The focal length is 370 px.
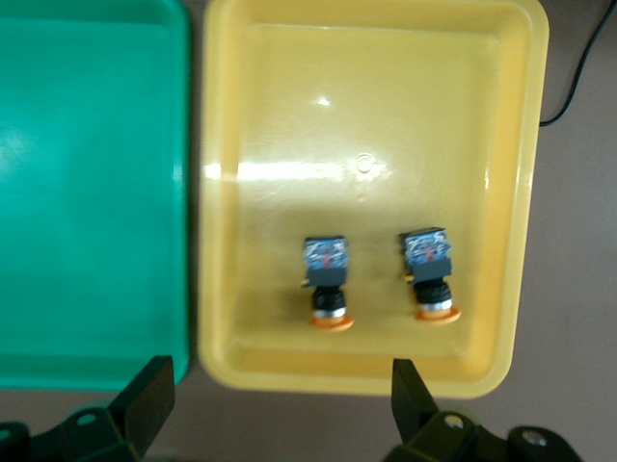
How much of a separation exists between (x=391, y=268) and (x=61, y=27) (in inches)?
13.80

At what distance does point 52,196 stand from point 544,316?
0.46 metres

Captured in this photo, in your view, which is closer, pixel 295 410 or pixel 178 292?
pixel 178 292

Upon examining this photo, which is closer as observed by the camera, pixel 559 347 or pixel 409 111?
pixel 409 111

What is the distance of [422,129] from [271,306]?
205mm

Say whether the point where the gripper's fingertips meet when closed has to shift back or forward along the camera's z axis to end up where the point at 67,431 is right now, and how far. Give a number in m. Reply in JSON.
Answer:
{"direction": "back", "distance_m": 0.063}

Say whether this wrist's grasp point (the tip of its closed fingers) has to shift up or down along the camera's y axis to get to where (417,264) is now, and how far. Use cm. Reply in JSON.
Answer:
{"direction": "up", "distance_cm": 3.4}

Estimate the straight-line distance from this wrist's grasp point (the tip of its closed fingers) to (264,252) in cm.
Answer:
17.7

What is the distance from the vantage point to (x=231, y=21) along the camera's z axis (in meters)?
0.29

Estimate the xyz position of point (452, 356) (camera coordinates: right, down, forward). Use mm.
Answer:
(131, 115, 343)

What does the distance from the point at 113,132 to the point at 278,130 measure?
143mm

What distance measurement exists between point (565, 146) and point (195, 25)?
335mm

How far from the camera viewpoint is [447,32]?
30.9 centimetres

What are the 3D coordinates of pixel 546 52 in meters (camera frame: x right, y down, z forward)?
(0.180, -0.138, 0.283)

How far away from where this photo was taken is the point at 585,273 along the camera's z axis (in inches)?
13.14

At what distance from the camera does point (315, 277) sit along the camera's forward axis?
1.003ft

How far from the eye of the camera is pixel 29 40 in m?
0.31

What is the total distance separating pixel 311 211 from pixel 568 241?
0.758ft

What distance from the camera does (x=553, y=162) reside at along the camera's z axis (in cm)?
32.4

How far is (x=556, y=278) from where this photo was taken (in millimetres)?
334

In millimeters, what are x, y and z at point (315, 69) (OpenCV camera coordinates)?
(4, -138, 314)

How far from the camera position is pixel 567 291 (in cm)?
33.5

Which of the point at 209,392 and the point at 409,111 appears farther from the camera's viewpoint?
the point at 209,392

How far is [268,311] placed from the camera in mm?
339

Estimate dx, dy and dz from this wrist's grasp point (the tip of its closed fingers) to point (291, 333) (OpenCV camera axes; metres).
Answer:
(-0.007, 0.033, 0.178)
